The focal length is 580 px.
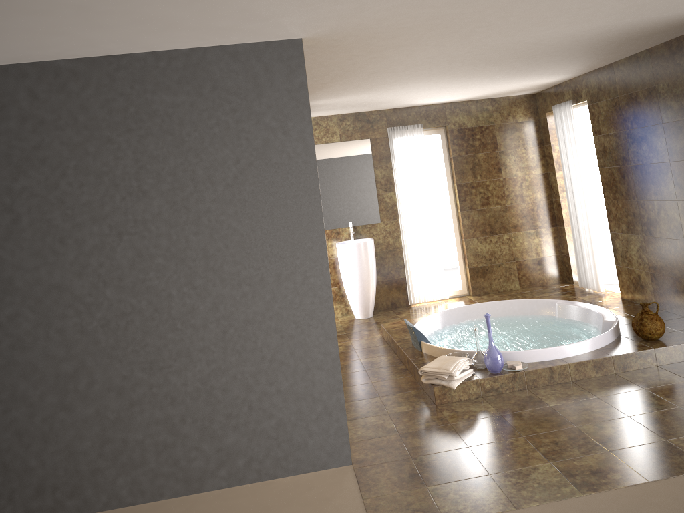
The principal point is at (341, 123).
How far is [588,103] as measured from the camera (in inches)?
257

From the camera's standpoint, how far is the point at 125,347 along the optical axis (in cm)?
322

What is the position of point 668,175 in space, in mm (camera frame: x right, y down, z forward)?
(3016, 477, 5336)

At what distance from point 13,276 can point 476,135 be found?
225 inches

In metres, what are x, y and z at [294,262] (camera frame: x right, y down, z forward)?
(-0.28, 0.81, 3.38)

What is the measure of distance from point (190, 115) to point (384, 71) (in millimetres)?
2006

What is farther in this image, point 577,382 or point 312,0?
point 577,382

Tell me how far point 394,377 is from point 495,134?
387cm

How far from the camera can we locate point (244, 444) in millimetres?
3229

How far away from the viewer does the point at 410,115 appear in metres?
7.52

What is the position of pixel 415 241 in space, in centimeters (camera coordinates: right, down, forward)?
(93, 149, 731)

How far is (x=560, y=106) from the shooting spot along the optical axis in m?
7.06

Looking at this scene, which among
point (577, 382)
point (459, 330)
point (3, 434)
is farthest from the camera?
point (459, 330)

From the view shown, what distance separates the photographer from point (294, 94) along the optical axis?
3509 millimetres

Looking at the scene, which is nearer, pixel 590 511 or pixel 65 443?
pixel 590 511

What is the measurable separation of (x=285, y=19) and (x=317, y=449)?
2426 mm

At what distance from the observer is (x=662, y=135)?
211 inches

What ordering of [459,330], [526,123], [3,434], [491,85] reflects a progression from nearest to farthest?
1. [3,434]
2. [459,330]
3. [491,85]
4. [526,123]

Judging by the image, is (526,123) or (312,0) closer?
(312,0)

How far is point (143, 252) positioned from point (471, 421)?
229 cm

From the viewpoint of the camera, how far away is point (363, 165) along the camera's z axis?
24.1 ft

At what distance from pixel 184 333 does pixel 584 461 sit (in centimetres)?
224

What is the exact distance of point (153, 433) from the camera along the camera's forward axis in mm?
3183
